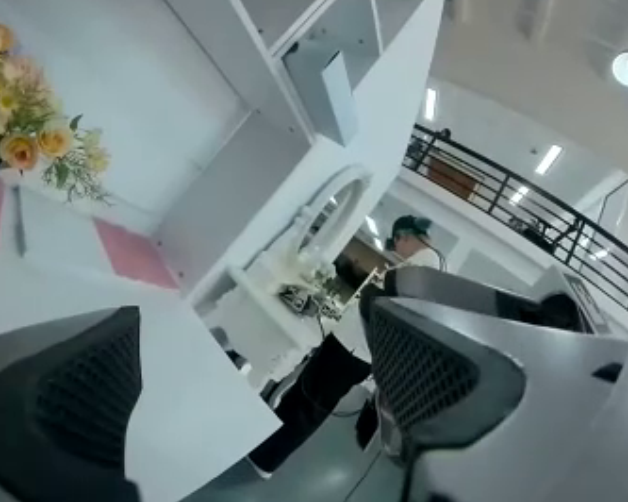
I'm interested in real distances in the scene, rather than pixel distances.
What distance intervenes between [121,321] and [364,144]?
5.676 feet

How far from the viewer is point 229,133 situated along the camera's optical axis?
0.789m

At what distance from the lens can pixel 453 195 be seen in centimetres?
423.8

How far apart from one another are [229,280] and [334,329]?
22.97 inches

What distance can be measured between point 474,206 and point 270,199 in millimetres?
4261

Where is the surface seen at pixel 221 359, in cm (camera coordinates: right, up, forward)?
(-20.4, -26.1, 65.3)

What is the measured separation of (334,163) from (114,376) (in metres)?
1.504

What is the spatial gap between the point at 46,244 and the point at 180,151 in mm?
438

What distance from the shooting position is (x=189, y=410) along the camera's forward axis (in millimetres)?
444

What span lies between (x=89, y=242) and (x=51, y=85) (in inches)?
13.70

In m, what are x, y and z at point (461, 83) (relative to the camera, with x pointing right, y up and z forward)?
(3.003, 2.991, 4.776)

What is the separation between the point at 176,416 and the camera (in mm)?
410

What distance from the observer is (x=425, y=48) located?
1.545m

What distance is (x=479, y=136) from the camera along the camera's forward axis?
16.633ft

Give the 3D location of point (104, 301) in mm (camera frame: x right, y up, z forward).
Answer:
(-376, -114, 452)

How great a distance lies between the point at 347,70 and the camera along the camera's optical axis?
2.347ft

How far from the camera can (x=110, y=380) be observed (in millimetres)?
66

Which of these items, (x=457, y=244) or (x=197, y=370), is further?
(x=457, y=244)

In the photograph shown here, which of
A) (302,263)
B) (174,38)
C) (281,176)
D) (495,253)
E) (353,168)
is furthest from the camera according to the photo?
(495,253)

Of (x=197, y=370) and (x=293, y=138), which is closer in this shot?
(x=197, y=370)

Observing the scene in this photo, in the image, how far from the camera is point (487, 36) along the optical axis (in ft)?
13.658

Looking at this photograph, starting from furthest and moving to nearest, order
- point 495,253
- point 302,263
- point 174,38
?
point 495,253 > point 302,263 > point 174,38

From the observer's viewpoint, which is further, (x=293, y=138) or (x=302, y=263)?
(x=302, y=263)
